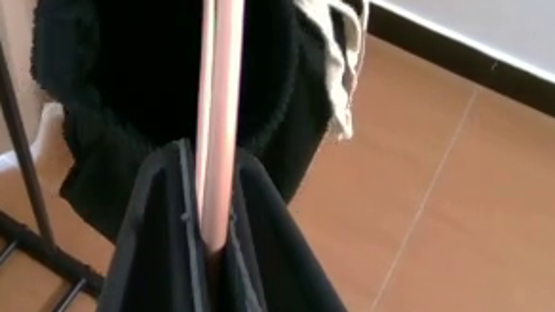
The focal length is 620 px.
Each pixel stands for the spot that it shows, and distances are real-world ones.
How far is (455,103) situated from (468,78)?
3.62 inches

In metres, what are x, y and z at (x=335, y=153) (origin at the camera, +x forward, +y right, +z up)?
(1.422, 0.122, 0.005)

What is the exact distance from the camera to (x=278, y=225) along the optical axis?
106 mm

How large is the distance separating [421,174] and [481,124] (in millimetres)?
218

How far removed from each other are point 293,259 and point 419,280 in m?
1.231

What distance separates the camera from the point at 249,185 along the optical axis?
0.371 feet

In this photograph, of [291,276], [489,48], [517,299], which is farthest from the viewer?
[489,48]

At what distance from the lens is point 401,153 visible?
145.2 cm

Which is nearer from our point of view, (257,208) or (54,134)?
(257,208)

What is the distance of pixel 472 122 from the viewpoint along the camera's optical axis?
1539 millimetres

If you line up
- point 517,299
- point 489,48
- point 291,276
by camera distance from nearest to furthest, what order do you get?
point 291,276, point 517,299, point 489,48

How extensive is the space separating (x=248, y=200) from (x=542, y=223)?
4.627ft

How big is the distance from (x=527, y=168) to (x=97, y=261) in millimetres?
949

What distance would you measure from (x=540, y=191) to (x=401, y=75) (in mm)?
399

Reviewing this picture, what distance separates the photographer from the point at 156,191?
109 mm

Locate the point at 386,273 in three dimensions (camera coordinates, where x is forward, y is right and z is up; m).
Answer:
(1.275, 0.209, -0.230)

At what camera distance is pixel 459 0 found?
151.8cm

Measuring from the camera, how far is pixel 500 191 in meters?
1.438

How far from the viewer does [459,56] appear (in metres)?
1.592

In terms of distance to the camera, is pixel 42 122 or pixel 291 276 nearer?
pixel 291 276

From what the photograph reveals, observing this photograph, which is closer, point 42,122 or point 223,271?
point 223,271

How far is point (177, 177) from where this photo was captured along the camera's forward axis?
11.2 cm

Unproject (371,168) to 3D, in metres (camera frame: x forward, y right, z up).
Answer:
(1.414, 0.197, -0.028)
